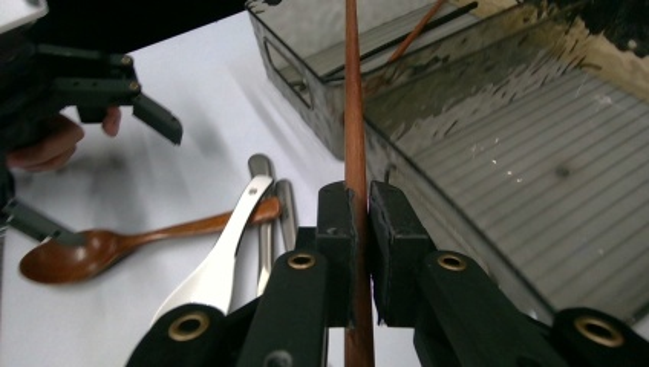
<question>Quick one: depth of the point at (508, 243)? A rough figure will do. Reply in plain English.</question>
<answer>Its depth is about 21 cm.</answer>
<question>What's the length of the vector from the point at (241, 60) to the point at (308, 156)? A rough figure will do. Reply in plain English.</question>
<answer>The distance is about 18 cm.</answer>
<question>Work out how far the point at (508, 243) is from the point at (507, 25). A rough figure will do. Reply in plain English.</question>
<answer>Around 17 cm.</answer>
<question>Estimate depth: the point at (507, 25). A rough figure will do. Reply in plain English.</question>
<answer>Somewhere near 25 cm.</answer>
